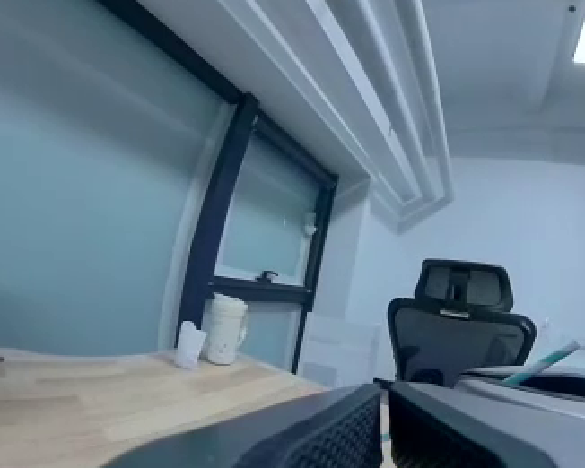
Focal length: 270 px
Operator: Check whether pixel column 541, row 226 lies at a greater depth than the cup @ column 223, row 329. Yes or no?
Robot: yes
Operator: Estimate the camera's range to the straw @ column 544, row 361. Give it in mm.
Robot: About 90 mm.
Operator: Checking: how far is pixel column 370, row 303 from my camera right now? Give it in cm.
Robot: Depth: 203.3 cm.
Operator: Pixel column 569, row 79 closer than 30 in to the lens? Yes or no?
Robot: no
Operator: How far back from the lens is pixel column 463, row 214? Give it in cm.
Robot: Around 221.1 cm.
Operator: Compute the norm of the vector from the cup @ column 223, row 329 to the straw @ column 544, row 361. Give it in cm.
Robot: Just about 73.6 cm.
